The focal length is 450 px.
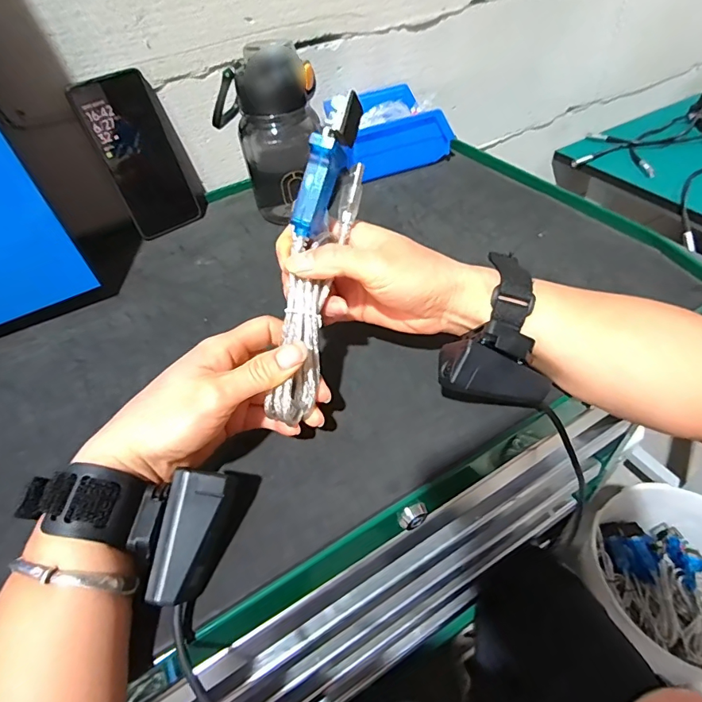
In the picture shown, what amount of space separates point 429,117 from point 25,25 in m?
0.412

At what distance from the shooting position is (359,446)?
0.317 metres

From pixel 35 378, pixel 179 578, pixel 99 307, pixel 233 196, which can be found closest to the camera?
pixel 179 578

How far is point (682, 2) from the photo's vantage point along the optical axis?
0.812 metres

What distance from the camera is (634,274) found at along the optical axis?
0.411 metres

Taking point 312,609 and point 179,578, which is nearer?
point 179,578

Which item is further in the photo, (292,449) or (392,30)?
(392,30)

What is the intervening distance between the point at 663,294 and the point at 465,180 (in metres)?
0.263

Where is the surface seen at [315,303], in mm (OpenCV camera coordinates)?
(-23, -31, 297)

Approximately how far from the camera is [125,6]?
436mm

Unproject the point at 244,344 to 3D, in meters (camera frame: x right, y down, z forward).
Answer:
(-0.068, -0.004, 0.289)

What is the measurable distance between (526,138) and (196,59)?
1.971 ft

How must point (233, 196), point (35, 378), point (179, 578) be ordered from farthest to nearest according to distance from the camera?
point (233, 196) → point (35, 378) → point (179, 578)

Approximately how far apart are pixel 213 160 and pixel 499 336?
1.467 ft

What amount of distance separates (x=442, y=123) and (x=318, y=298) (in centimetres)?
37.7

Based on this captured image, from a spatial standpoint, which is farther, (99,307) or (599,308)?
(99,307)

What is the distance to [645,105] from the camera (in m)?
0.912

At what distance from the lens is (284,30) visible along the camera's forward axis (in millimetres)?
511

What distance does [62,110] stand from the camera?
1.496 ft

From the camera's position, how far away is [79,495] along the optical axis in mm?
225

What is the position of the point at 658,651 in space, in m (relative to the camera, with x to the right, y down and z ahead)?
(0.458, 0.448, 0.670)

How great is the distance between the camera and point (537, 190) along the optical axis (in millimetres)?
522

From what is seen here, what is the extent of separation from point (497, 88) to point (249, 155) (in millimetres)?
465
